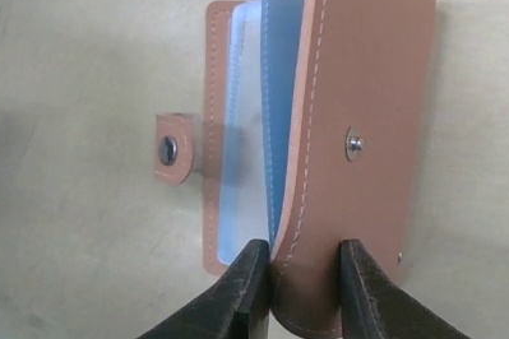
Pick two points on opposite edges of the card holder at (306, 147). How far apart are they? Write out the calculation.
Actual size ~ 7.5 cm
Opposite edges: (204, 104), (420, 136)
Size in pixels = sqrt((420 - 204)**2 + (136 - 104)**2) = 218 px
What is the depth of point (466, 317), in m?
0.202
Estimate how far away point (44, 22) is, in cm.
22.5
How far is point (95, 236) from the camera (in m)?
0.234
